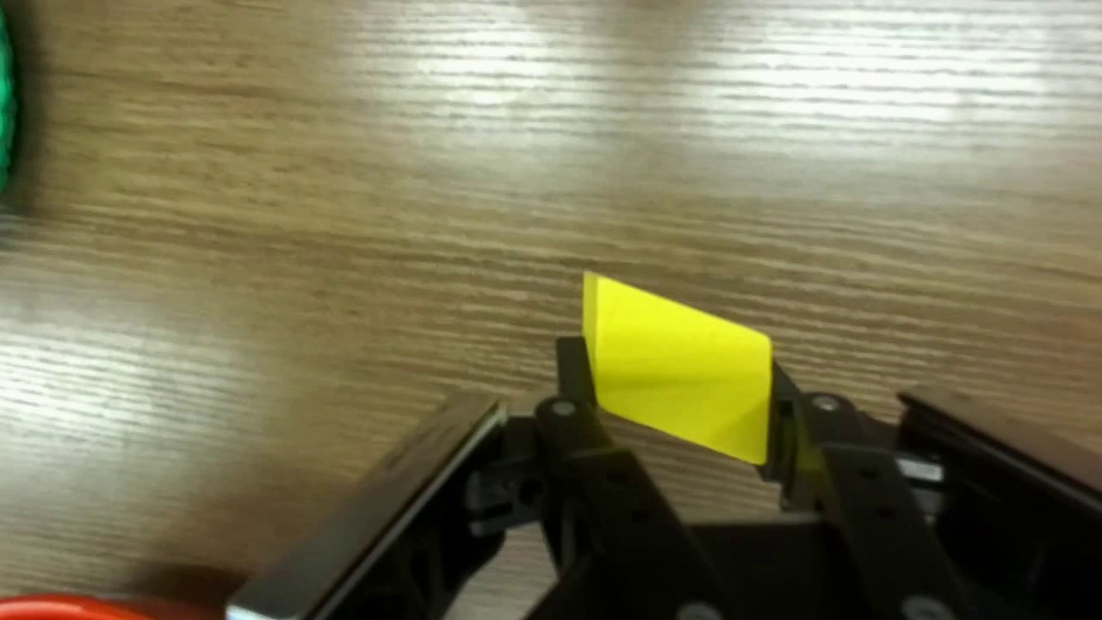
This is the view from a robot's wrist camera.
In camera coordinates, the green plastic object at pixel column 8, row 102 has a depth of 20.7 centimetres.
